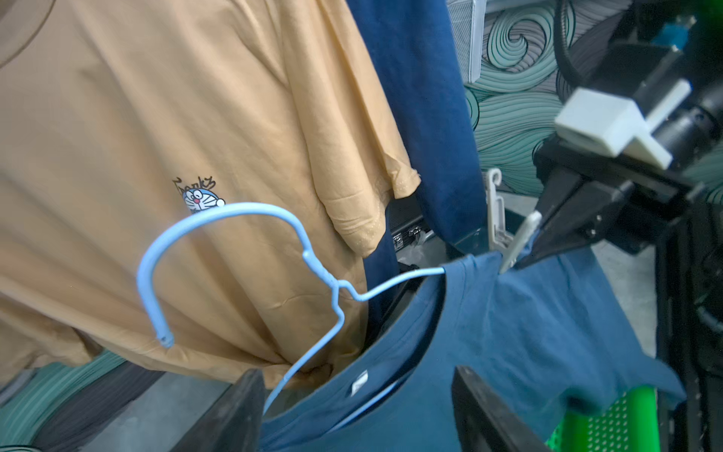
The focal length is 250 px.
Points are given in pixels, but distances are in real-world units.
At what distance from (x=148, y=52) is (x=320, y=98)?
0.11 meters

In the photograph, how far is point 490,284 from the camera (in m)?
0.20

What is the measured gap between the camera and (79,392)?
45.6 cm

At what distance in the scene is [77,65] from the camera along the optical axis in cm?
16.3

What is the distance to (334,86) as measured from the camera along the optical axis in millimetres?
194

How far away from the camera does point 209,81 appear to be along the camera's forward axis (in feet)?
0.59

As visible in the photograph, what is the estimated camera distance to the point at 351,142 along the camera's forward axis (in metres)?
0.21

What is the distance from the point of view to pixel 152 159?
0.661 feet

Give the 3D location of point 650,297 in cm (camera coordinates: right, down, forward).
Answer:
(48.9, 10.3, 42.0)

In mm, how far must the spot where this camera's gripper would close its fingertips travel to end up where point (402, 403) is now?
146

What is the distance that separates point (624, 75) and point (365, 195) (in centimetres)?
17.4

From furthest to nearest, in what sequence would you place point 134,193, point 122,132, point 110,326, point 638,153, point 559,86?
point 559,86, point 110,326, point 134,193, point 122,132, point 638,153

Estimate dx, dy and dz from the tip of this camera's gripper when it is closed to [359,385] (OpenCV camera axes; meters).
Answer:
(0.002, 0.062, 0.102)

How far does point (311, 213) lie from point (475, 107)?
702 mm

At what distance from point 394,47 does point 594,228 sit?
0.21 meters

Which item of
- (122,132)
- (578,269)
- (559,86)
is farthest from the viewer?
(559,86)

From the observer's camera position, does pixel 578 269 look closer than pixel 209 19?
No

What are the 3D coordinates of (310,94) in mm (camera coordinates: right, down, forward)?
(-34, -94, 187)

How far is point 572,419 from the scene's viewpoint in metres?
0.30

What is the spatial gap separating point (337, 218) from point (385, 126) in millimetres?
88

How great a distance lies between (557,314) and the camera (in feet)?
0.77

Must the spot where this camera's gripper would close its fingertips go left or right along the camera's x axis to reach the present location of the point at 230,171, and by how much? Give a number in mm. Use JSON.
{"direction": "left", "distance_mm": 108}

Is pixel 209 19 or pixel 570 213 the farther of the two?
pixel 570 213

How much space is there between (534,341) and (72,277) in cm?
44.0

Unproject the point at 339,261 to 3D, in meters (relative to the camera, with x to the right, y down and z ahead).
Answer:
(-0.020, 0.032, 0.291)

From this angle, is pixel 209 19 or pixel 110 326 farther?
pixel 110 326

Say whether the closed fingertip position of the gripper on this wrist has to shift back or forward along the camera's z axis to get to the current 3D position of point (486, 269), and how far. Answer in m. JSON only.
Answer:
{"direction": "forward", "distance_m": 0.091}
